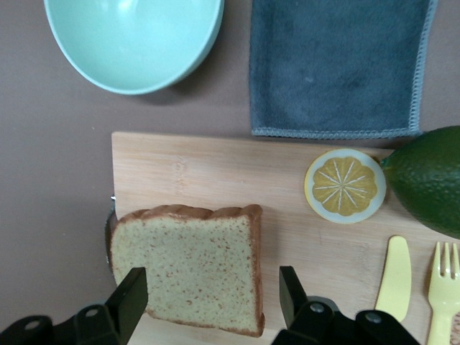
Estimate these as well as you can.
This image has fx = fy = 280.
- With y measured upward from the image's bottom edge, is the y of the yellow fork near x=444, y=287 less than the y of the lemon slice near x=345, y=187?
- Yes.
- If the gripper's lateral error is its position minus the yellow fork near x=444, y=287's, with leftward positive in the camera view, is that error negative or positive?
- Positive.
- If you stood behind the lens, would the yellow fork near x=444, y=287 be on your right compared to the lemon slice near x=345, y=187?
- Yes.
